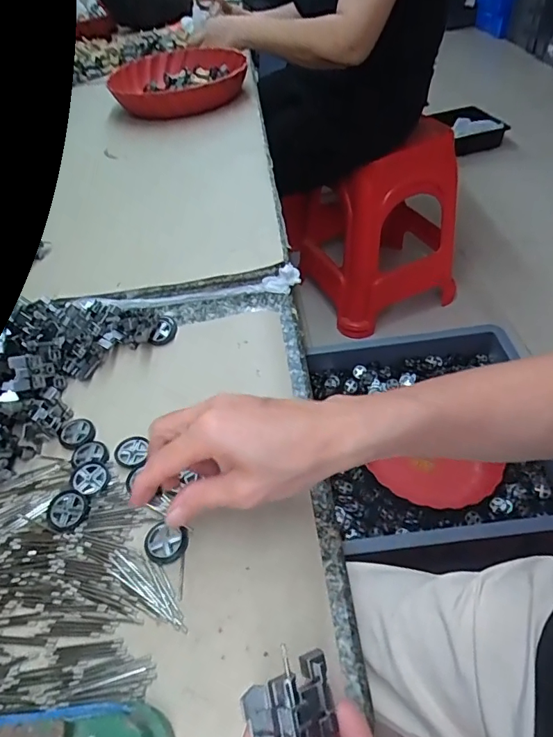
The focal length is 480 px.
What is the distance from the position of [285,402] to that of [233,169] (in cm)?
52.2

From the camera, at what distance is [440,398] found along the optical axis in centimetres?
30.4

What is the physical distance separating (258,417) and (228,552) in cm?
9.9

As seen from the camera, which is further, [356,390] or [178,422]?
[356,390]

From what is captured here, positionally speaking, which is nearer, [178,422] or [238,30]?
[178,422]

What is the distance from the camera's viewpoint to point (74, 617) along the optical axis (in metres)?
0.29

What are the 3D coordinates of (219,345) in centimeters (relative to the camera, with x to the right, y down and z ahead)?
(-5.2, -2.1, 43.8)

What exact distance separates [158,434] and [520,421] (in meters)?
0.24

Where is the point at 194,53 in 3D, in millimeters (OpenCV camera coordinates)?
(-152, -580, 880)

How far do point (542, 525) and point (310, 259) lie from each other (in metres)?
1.02

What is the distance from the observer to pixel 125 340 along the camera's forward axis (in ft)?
1.47

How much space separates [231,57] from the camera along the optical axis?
2.810ft

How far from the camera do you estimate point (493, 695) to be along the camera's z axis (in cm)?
39.1

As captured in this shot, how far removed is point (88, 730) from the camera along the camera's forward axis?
0.756ft

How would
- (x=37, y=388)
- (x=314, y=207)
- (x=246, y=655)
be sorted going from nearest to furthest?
(x=246, y=655)
(x=37, y=388)
(x=314, y=207)

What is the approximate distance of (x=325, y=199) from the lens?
138.0 centimetres

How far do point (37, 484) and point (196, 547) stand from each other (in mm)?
139

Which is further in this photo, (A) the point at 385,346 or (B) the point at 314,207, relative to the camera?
(B) the point at 314,207

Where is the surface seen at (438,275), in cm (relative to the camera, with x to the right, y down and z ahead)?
(46.1, -26.4, 135.9)

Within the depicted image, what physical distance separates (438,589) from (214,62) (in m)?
0.91

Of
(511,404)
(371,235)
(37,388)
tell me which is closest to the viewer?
(511,404)

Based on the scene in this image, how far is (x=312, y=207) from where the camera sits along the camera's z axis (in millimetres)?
1409

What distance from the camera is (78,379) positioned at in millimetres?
428
